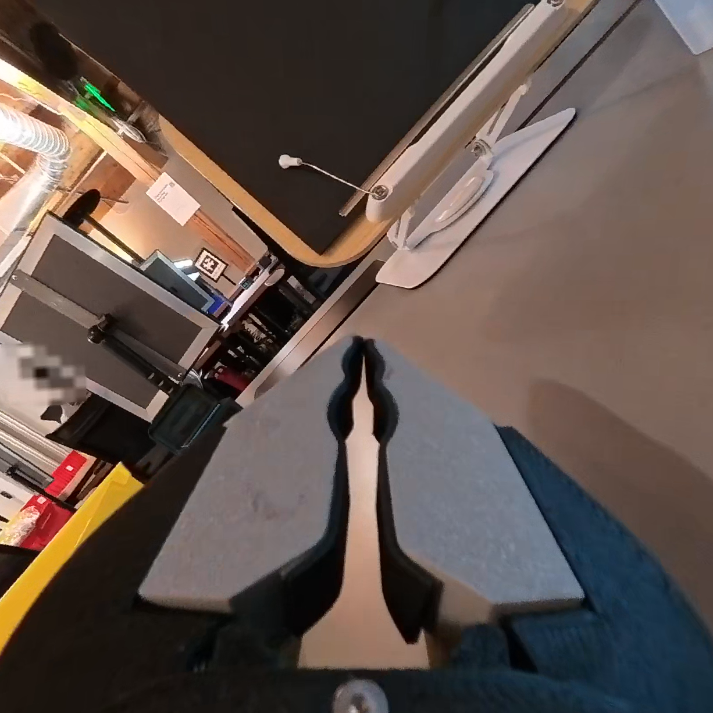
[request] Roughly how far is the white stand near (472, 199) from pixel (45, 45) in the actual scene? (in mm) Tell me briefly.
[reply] Approximately 4967 mm.
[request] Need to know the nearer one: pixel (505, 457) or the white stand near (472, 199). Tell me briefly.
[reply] I'd say pixel (505, 457).
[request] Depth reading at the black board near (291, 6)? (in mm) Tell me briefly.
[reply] The camera is 423 mm from the black board near (291, 6).
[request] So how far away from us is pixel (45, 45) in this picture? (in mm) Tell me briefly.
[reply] About 4018 mm.
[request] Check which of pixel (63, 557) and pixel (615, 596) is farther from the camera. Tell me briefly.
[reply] Pixel (63, 557), it's more distant.
